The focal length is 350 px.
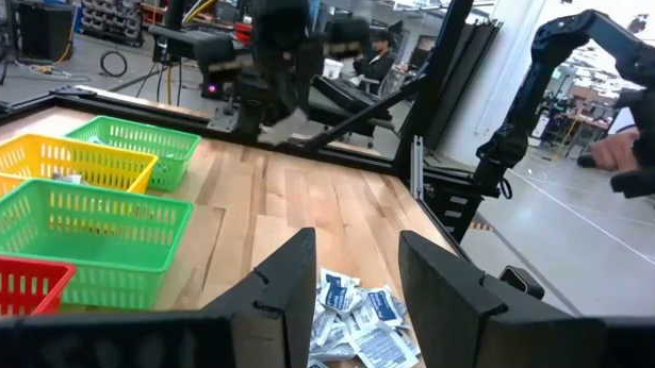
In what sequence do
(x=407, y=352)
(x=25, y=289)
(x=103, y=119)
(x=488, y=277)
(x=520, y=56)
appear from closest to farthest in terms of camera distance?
(x=488, y=277) < (x=25, y=289) < (x=407, y=352) < (x=103, y=119) < (x=520, y=56)

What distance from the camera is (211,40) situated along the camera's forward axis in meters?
0.351

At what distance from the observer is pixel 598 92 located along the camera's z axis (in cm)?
380.7

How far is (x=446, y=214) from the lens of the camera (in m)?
0.979

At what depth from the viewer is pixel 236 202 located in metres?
0.608

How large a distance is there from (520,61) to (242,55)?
13.339ft

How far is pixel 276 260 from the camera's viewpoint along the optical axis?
0.082 metres

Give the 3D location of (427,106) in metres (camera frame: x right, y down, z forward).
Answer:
(0.254, -0.196, 0.873)

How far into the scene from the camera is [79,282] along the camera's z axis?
32.6 centimetres

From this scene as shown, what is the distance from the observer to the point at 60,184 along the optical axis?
0.399m

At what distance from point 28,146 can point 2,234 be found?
0.218 m

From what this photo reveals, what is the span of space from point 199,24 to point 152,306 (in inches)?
55.03

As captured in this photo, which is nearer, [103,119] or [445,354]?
[445,354]

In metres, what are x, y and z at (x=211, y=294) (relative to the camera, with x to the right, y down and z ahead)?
(-0.135, 0.128, 0.400)

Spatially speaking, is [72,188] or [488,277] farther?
[72,188]

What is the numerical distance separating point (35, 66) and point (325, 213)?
13.157ft

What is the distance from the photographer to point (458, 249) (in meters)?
0.628

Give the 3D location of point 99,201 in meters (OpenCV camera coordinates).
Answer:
(-0.274, 0.021, 0.414)

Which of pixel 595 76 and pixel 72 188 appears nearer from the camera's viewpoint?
pixel 72 188

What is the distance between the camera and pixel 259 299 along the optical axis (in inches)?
2.51

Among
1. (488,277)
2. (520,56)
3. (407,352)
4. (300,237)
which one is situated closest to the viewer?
(488,277)

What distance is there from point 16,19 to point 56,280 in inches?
169.12

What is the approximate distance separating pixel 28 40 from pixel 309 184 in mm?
4067
